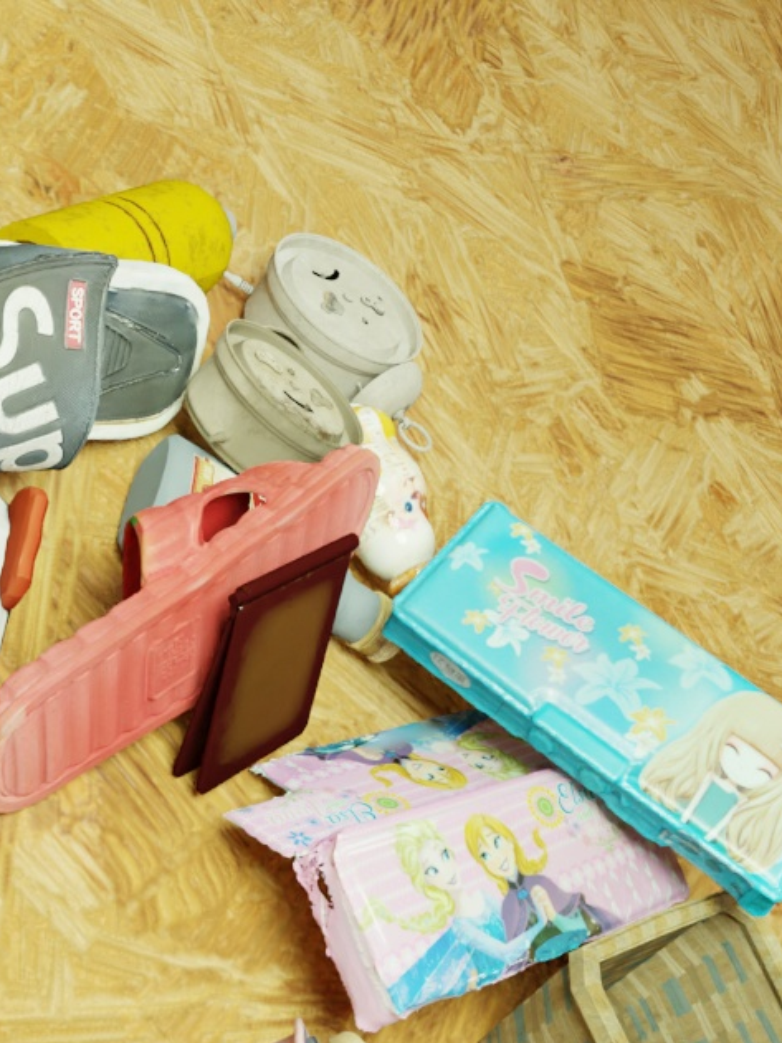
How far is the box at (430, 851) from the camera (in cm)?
72.7
